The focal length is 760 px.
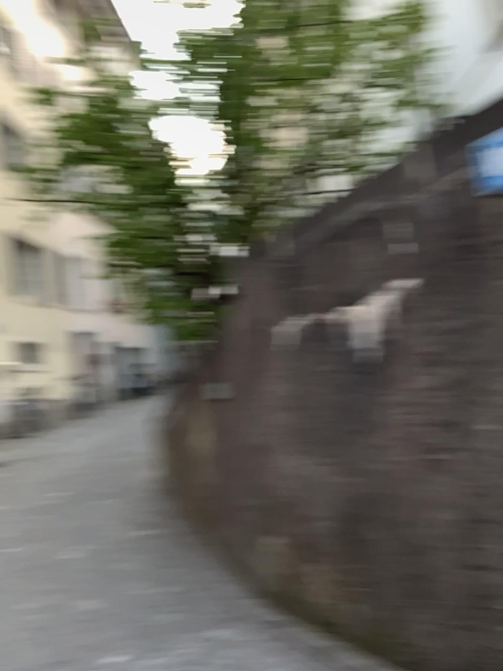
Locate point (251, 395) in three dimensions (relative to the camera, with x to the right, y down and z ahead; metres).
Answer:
(0.00, 0.35, 4.43)

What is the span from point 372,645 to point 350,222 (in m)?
1.95

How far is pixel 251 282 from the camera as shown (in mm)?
4429

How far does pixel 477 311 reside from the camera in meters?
2.86

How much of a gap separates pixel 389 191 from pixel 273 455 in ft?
5.43

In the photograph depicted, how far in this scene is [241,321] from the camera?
454cm

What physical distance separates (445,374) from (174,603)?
8.18 ft

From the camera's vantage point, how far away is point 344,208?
3641mm

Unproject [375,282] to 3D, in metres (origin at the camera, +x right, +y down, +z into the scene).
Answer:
(0.56, -0.24, 3.43)

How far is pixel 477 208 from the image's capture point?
286 centimetres

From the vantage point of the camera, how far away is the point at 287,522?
4084 mm

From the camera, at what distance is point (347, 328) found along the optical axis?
363cm

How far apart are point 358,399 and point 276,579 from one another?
1301 millimetres

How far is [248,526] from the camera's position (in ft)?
14.9

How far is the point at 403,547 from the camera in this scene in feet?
10.5

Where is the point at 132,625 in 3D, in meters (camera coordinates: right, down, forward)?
(-0.69, 1.67, 4.35)
